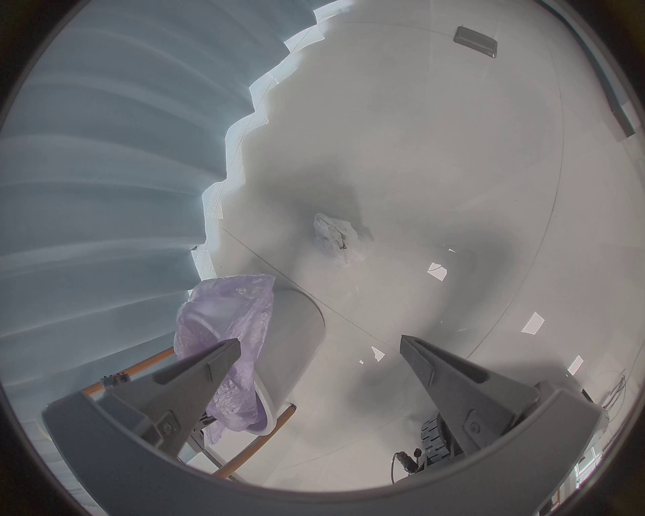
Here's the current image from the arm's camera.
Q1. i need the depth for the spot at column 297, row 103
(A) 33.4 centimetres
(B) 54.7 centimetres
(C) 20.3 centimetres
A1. (A) 33.4 centimetres

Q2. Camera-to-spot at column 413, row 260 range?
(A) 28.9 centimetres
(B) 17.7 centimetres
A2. (A) 28.9 centimetres

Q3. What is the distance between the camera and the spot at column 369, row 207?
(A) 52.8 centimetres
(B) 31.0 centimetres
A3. (B) 31.0 centimetres

